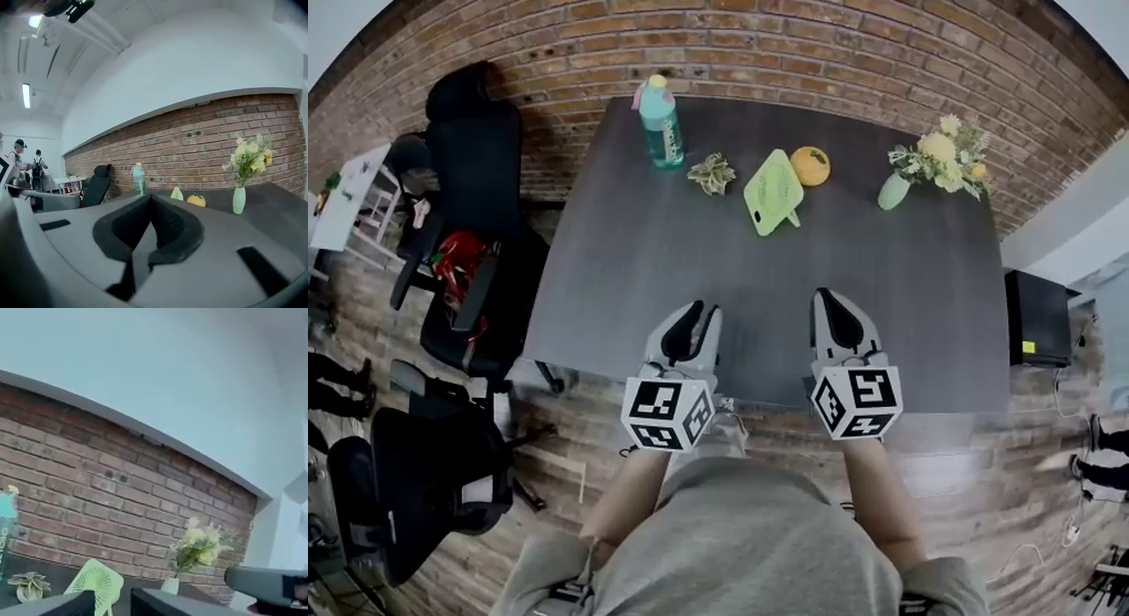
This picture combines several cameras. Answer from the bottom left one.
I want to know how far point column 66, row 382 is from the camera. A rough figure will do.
Approx. 65 cm
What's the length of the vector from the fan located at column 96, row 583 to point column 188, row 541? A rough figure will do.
Approx. 30 cm
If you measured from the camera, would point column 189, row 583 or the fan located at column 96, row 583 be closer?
The fan located at column 96, row 583
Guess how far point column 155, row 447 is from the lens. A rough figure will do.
Approx. 96 cm
